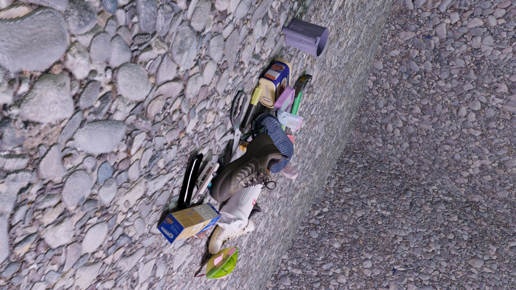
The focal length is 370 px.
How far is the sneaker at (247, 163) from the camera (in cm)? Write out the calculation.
Edge pixels: (214, 200), (273, 141)
Actual size across the view ≈ 23.1 cm
Size in pixels = sqrt((273 - 214)^2 + (200 - 141)^2) = 83 px
Distance from the camera = focal length * actual size / size in pixels = 370 * 23.1 / 83 = 103.0 cm
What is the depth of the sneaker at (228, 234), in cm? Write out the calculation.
Edge pixels: (208, 243), (261, 210)
Actual size across the view ≈ 21.3 cm
Size in pixels = sqrt((261 - 208)^2 + (243 - 210)^2) = 62 px
Distance from the camera = focal length * actual size / size in pixels = 370 * 21.3 / 62 = 127.1 cm
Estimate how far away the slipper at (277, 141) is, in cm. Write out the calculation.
Edge pixels: (261, 112), (284, 167)
Actual size across the view ≈ 19.3 cm
Size in pixels = sqrt((284 - 261)^2 + (167 - 112)^2) = 60 px
Distance from the camera = focal length * actual size / size in pixels = 370 * 19.3 / 60 = 119.0 cm
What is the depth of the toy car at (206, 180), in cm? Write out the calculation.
Edge pixels: (217, 162), (191, 202)
Actual size across the view ≈ 11.9 cm
Size in pixels = sqrt((217 - 191)^2 + (202 - 162)^2) = 48 px
Distance from the camera = focal length * actual size / size in pixels = 370 * 11.9 / 48 = 91.7 cm
